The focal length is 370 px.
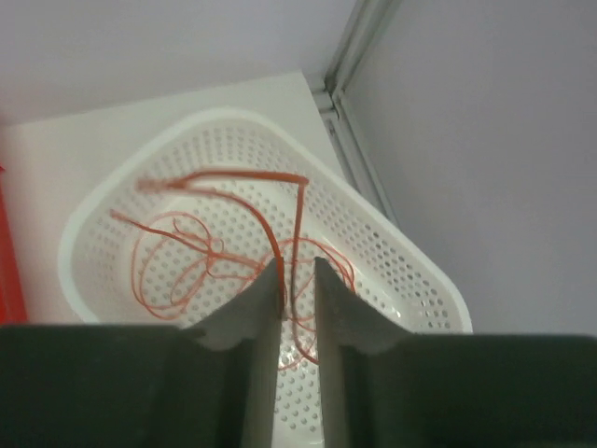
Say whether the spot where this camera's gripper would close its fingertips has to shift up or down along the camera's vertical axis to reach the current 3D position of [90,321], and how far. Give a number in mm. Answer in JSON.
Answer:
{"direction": "down", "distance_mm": 55}

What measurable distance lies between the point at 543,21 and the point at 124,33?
0.354 m

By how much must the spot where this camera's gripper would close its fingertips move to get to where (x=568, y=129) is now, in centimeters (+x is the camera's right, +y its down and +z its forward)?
(19.6, -9.0, 11.1)

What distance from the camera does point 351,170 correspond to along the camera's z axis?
1.658 ft

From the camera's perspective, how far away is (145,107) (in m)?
0.437

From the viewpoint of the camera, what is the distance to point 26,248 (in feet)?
1.210

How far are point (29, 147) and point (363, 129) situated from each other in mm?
412

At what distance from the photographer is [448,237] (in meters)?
0.418

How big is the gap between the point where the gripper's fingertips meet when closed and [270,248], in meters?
0.267

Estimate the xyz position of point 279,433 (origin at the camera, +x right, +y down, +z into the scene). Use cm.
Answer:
(-2.0, 20.7, 36.6)

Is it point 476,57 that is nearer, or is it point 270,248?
point 476,57

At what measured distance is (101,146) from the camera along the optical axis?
0.414 m

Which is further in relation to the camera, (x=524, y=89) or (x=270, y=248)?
(x=270, y=248)

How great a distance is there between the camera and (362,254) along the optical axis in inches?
16.36

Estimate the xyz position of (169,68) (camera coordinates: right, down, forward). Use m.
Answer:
(-0.147, -0.181, 0.408)

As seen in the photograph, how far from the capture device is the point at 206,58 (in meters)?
0.414

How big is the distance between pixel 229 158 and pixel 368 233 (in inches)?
7.08

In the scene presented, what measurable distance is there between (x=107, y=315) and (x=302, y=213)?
226 mm

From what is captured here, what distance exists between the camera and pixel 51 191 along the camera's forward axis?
15.33 inches

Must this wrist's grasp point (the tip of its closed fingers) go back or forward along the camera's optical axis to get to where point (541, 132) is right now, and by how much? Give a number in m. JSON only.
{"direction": "forward", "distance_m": 0.130}

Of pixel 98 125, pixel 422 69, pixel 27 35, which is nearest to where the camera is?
pixel 27 35

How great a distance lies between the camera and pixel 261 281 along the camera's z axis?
0.379ft

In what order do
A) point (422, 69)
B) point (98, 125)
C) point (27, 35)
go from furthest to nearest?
1. point (98, 125)
2. point (422, 69)
3. point (27, 35)

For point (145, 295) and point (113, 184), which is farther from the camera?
point (145, 295)

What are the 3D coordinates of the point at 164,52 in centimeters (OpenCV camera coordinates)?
(-14.4, -18.7, 38.4)

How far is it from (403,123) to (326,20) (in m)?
0.152

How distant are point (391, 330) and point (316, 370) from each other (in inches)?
13.19
